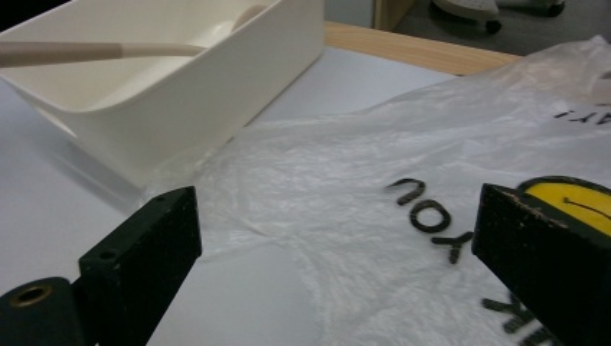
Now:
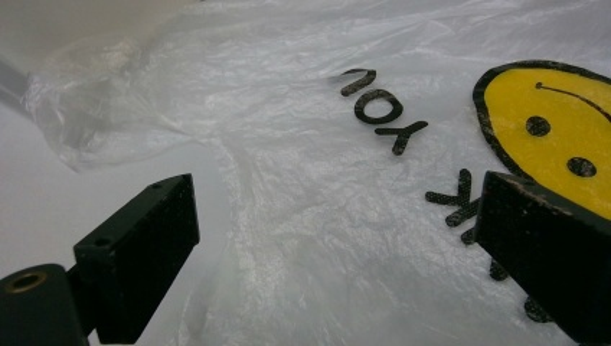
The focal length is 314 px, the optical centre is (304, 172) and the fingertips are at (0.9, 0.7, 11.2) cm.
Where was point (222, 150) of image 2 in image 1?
[299, 252]
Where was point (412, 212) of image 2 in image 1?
[473, 318]
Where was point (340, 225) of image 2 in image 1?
[411, 328]
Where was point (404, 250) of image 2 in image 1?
out of view
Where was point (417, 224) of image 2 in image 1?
[478, 329]
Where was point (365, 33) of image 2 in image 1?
[410, 145]
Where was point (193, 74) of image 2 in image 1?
[266, 178]
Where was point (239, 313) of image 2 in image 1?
out of view
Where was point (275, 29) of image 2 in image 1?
[333, 139]
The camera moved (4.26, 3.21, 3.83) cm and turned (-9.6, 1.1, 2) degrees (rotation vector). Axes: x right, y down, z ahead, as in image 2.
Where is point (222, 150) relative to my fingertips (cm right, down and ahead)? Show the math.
Same point in image 1: (299, 252)
Lens distortion: small
Without the rotation = (299, 252) rotated by (9.6, -1.1, -2) degrees = (295, 198)
Disparity in x = 295 - 222 = 73 px
Pixels from centre = 295 - 304 = -9 px
Depth = (focal length × move right - pixels from centre × move ahead) / disparity = (314 × 4.26 - (-9) × 3.83) / 73 = (1337.64 - (-34.47)) / 73 = 1372.11 / 73 = 18.8 cm
Right of the camera = (x - centre x) × depth / focal length = (222 - 304) × 18.8 / 314 = -4.9 cm
Down from the camera = (y - centre y) × depth / focal length = (150 - 172) × 18.8 / 314 = -1.3 cm
From the fingertips = (right, down, depth) - fingertips = (-4.9, -1.3, 18.8) - (0.9, 0.7, 11.2) = (-5.8, -2.0, 7.6) cm
Would closing now pinch that exact spot? no
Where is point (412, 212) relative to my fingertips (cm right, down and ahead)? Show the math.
Same point in image 1: (473, 318)
Lens distortion: small
Without the rotation = (473, 318) rotated by (9.6, -1.1, -2) degrees = (460, 252)
Disparity in x = 460 - 412 = 48 px
Pixels from centre = 460 - 304 = 156 px
Depth = (focal length × move right - pixels from centre × move ahead) / disparity = (314 × 4.26 - 156 × 3.83) / 48 = (1337.64 - 597.48) / 48 = 740.16 / 48 = 15.4 cm
Right of the camera = (x - centre x) × depth / focal length = (412 - 304) × 15.4 / 314 = 5.3 cm
Down from the camera = (y - centre y) × depth / focal length = (212 - 172) × 15.4 / 314 = 2.0 cm
From the fingertips = (right, down, depth) - fingertips = (5.3, 2.0, 15.4) - (0.9, 0.7, 11.2) = (4.4, 1.3, 4.2) cm
Would closing now pinch that exact spot? no
